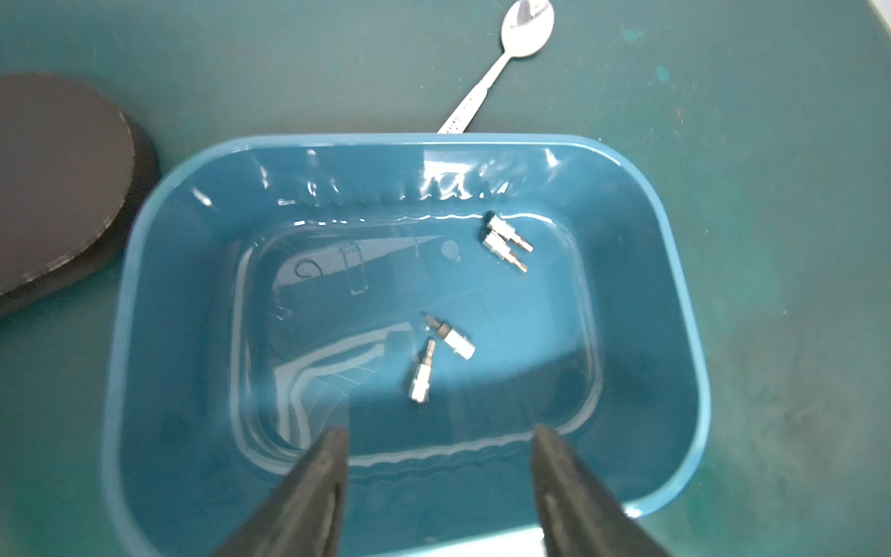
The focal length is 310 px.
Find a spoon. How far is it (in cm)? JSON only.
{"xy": [527, 26], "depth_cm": 23.5}
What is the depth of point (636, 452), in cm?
15.3
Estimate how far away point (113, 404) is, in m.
0.11
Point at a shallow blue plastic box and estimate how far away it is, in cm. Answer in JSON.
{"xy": [301, 240], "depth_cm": 18.6}
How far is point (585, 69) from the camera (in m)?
0.25
